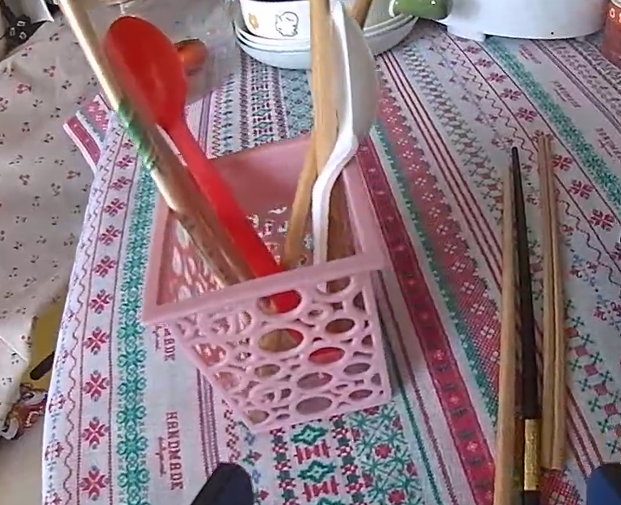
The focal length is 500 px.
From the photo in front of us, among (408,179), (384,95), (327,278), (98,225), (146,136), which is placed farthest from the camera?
(384,95)

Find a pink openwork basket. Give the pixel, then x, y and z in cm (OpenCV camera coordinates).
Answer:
(279, 334), at (-1.1, 2.7, 16.7)

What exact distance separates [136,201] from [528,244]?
265 millimetres

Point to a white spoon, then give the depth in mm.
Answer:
(355, 91), 148 mm

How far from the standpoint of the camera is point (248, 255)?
7.44 inches

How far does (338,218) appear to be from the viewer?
183 mm

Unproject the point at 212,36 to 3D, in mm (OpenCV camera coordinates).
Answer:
(-105, -216, 461)

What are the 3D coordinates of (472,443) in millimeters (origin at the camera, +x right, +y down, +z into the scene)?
(67, 80, 191)

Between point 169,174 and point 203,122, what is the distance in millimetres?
241

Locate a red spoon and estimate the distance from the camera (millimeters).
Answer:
(149, 67), 166 millimeters

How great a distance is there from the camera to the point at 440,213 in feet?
0.927

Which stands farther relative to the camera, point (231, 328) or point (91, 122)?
point (91, 122)

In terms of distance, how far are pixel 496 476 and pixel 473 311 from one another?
0.086 meters

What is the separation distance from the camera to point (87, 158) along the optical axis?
53.5 centimetres

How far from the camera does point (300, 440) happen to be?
0.210 meters

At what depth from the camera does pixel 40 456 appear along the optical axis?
58.0cm

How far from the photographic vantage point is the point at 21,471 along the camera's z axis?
22.35 inches

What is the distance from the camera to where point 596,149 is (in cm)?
30.2

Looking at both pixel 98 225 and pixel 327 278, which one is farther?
pixel 98 225

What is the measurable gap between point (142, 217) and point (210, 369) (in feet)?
0.626
